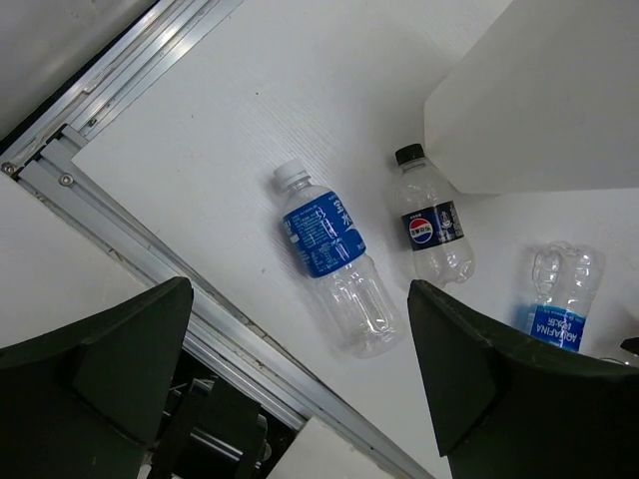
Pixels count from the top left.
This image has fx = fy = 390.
Judging by eye, the aluminium rail at [149, 269] is 39.8cm from the camera.
Given the spot at [300, 194] and the spot at [589, 56], the farther one from the lens is the spot at [300, 194].
Judging by eye, the dark-labelled bottle at [429, 225] is 40.4cm from the camera.
In camera coordinates, the spot at [514, 252] has a depth of 48.3cm.
For the spot at [514, 382] versus the spot at [132, 205], closer to the camera is the spot at [514, 382].
Between the spot at [318, 152] and the spot at [545, 73], the one lying at greater depth is the spot at [318, 152].
